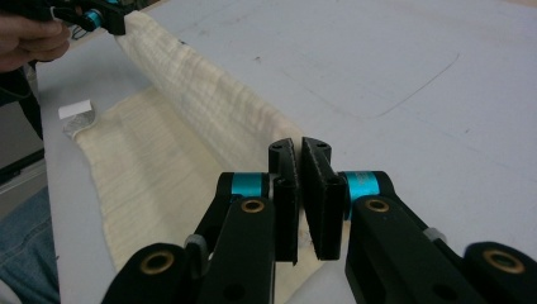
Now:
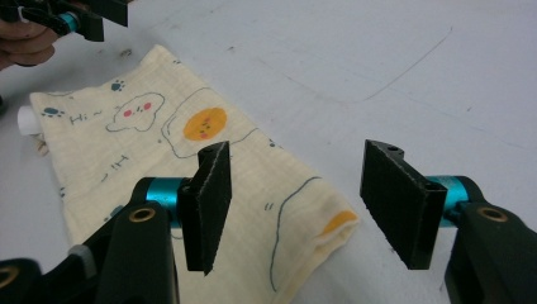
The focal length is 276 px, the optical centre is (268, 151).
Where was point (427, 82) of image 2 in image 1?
[433, 105]
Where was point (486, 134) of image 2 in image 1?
[479, 155]
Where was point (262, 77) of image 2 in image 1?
[286, 89]
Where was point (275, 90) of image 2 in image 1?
[298, 102]
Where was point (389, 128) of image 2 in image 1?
[397, 144]
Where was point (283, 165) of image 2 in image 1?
hidden
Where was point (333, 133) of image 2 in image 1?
[349, 145]
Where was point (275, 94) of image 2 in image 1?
[298, 105]
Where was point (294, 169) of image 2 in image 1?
hidden
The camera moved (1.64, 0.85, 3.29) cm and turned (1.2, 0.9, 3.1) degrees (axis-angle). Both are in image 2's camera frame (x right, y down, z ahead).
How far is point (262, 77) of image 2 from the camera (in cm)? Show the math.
Match in image 1: (286, 89)
Lens distortion: small
Corrected for the turn = (286, 89) rotated by (-1.2, -0.9, -3.1) degrees = (278, 94)
Shift in y = 94 - 77 = 17 px
Pixels from centre = 94 - 151 = -57 px
Depth = (focal length * move down - pixels from centre * move ahead) / shift = (276 * 0.85 - (-57) * 3.29) / 17 = (234.6 - (-187.53)) / 17 = 422.13 / 17 = 24.8 cm
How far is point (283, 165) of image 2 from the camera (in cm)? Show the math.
Match in image 1: hidden, so can't triangulate
Depth: about 18.5 cm
